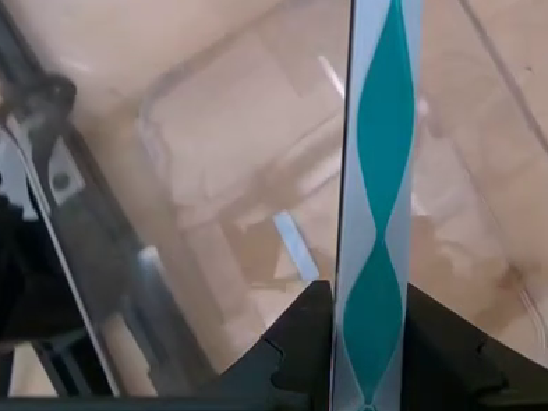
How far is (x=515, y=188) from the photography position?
8.14 inches

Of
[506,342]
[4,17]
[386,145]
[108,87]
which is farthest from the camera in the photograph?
[4,17]

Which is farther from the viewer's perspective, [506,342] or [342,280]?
[506,342]

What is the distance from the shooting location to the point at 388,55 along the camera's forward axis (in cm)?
7.5

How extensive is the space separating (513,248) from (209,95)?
6.94 inches

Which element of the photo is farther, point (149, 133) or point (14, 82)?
point (14, 82)

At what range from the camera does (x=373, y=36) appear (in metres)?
0.075

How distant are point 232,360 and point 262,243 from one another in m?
0.065

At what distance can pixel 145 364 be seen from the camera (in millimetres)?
242

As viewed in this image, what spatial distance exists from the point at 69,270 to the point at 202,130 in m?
0.102

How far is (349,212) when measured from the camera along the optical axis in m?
0.077

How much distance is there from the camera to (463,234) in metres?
0.211

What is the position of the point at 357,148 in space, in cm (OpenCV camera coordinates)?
(1.4, -1.0, 7.6)

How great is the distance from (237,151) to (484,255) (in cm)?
13.7

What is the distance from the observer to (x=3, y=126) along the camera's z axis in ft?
0.942

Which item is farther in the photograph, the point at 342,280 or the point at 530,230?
the point at 530,230

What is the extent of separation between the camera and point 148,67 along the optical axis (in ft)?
0.878

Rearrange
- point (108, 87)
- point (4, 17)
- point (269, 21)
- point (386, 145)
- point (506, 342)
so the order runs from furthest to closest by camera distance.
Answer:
point (4, 17) → point (108, 87) → point (269, 21) → point (506, 342) → point (386, 145)

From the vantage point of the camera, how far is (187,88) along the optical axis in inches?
10.20

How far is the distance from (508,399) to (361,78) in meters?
0.053

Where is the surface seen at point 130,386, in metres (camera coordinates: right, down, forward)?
(-0.076, 0.096, 0.241)

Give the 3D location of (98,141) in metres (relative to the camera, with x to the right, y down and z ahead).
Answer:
(-0.101, -0.037, 0.273)
